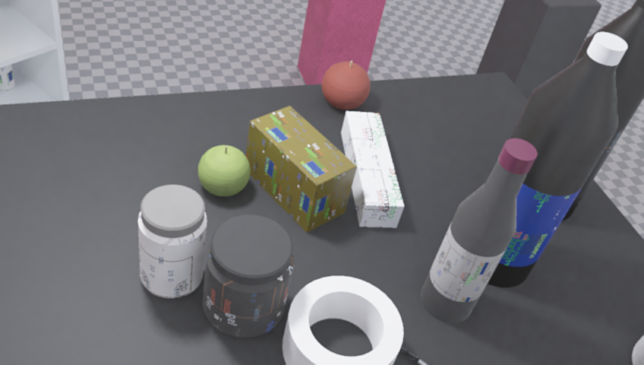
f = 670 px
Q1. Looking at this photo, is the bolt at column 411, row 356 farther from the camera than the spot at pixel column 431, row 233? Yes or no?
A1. No.

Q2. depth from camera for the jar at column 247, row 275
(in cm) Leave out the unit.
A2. 61.3

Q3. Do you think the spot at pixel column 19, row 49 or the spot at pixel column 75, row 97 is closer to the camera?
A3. spot at pixel column 19, row 49

